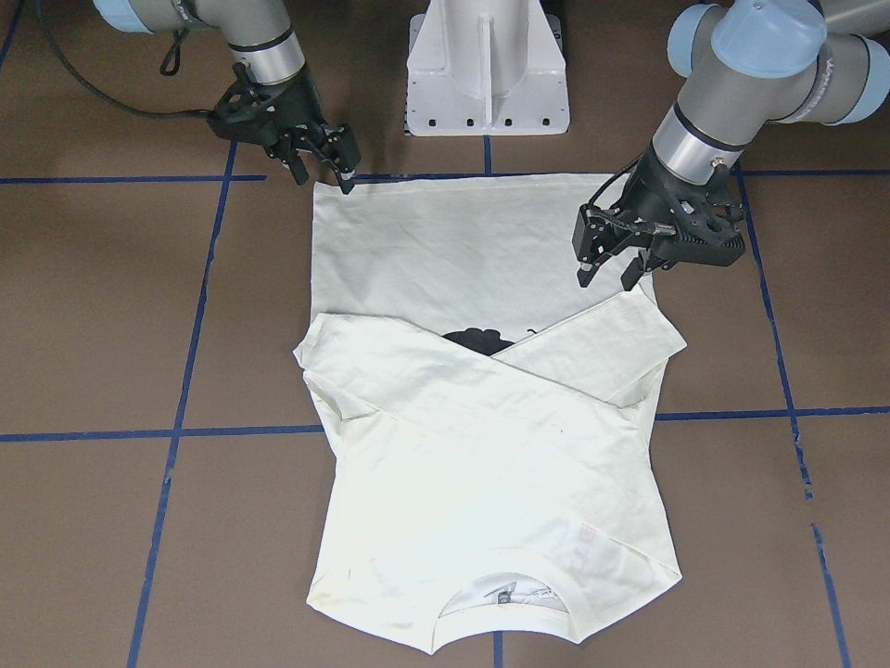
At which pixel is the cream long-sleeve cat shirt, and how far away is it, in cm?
(485, 443), 81.6 cm
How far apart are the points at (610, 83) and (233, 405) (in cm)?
78.1
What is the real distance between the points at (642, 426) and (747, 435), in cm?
14.2
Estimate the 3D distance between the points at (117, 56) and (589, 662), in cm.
118.1
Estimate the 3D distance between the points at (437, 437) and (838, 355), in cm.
56.5
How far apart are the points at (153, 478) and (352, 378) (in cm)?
26.2
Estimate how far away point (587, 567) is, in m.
0.759
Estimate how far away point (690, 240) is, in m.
0.549
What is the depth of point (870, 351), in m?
0.902
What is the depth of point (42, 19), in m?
1.092
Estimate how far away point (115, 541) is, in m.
0.753
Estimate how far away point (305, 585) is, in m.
0.746
